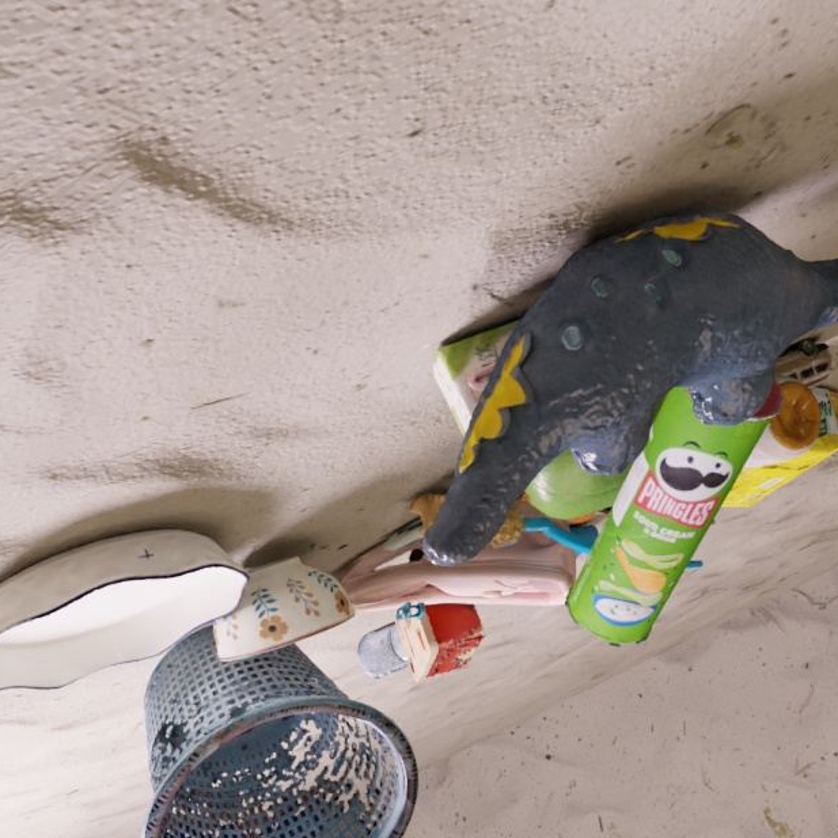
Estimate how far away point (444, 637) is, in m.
1.289
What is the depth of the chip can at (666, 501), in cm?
87.5
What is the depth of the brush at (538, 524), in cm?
103.6
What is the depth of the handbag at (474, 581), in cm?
116.8
